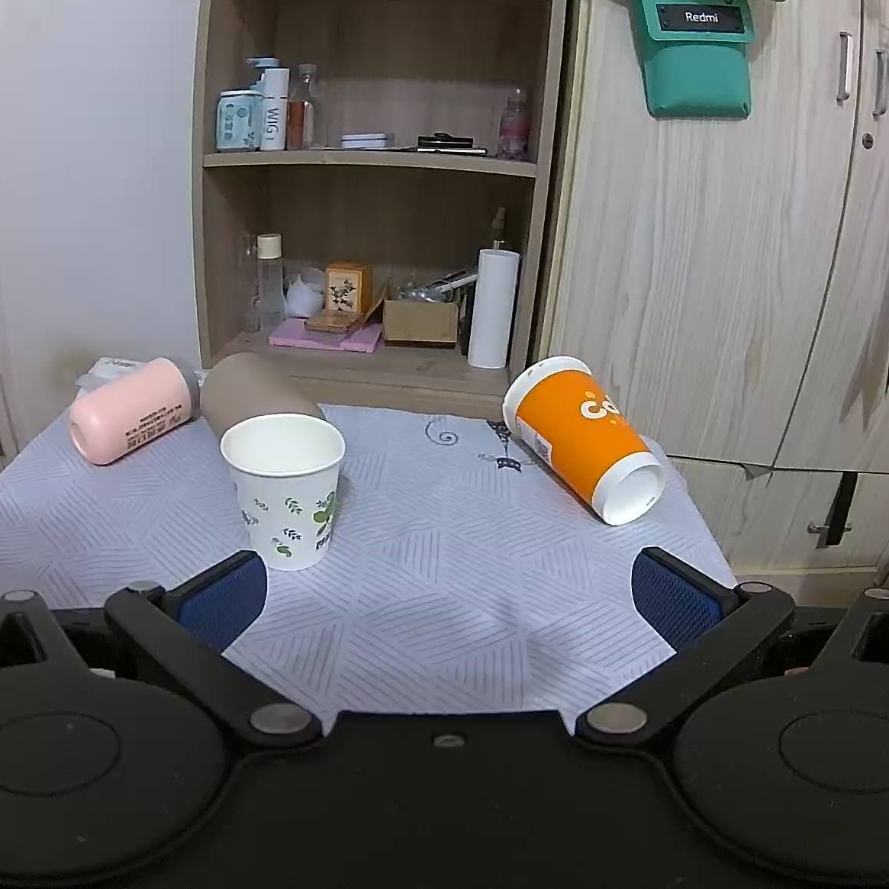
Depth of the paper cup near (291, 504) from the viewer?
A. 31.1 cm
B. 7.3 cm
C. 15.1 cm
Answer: A. 31.1 cm
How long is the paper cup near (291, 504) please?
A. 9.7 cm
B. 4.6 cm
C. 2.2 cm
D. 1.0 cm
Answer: A. 9.7 cm
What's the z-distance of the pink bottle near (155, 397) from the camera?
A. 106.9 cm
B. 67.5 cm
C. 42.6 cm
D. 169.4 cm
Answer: C. 42.6 cm
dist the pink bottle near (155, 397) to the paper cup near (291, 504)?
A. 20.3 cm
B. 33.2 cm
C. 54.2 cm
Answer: A. 20.3 cm
